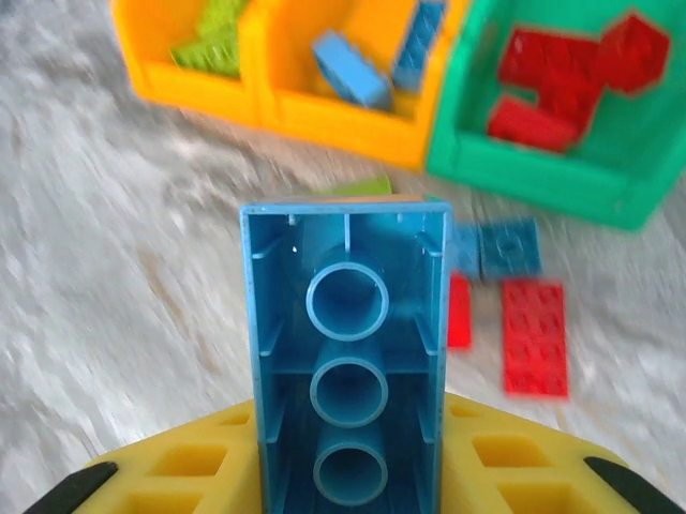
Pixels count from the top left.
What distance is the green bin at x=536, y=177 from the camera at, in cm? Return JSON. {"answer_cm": 22.7}
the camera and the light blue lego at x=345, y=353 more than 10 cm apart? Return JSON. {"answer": false}
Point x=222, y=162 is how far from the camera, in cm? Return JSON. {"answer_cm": 33.0}
